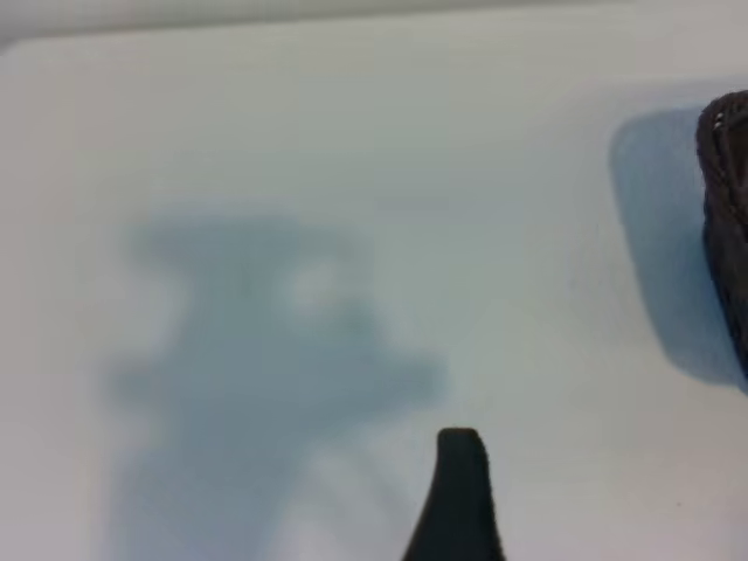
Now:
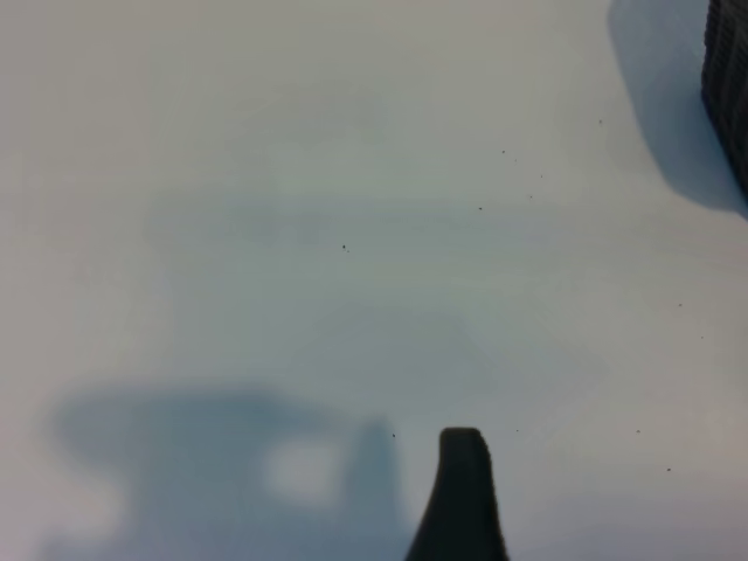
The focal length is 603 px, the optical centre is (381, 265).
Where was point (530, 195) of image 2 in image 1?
[523, 379]
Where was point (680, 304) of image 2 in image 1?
[670, 497]
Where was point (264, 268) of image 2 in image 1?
[276, 482]
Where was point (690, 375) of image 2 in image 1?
out of view
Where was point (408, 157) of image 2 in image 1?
[402, 341]
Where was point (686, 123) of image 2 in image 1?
[687, 275]
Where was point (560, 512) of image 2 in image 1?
out of view
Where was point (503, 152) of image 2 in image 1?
[496, 327]
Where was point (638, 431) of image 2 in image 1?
out of view
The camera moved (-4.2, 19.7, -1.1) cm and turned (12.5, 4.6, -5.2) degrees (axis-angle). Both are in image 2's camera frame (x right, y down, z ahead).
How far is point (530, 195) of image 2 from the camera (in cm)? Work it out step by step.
Match in image 1: (523, 379)
Lens distortion: small
Without the rotation = (523, 379) rotated by (-12.5, -4.6, 5.2) degrees = (463, 532)
Shift in y = 532 - 195 = 337 px
Pixels from centre = 532 - 265 = 267 px
Depth = (focal length × move down - pixels from centre × move ahead) / shift = (603 × 19.7 - 267 × (-1.1)) / 337 = (11879.1 - (-293.7)) / 337 = 12172.8 / 337 = 36.1 cm
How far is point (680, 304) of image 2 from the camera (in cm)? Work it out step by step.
Match in image 1: (670, 497)
Lens distortion: small
Without the rotation = (670, 497) rotated by (-12.5, -4.6, 5.2) degrees = (613, 679)
Shift in y = 679 - 304 = 375 px
Pixels from centre = 679 - 265 = 414 px
Depth = (focal length × move down - pixels from centre × move ahead) / shift = (603 × 19.7 - 414 × (-1.1)) / 375 = (11879.1 - (-455.4)) / 375 = 12334.5 / 375 = 32.9 cm
